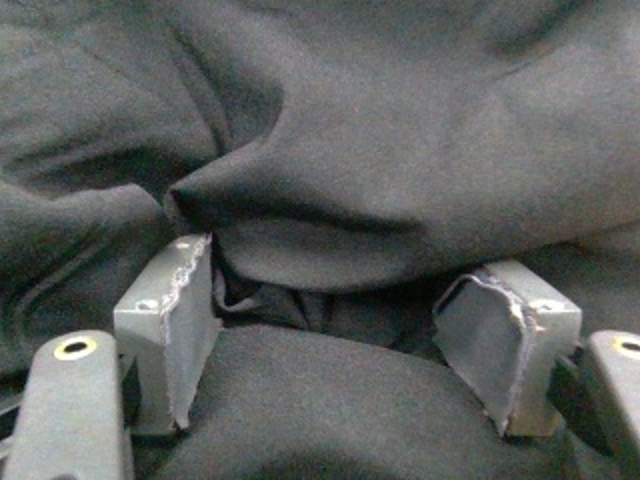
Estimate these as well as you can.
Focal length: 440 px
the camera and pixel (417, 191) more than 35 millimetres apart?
Yes

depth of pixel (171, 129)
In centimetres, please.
Depth: 8.5 centimetres.

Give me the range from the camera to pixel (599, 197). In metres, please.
The camera is 0.083 metres from pixel (599, 197).

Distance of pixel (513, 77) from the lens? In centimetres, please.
Maybe 8.3 centimetres.

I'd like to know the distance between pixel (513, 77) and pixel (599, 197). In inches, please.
Straight line: 1.1 inches.

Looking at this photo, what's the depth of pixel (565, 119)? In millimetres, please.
Approximately 80 millimetres.

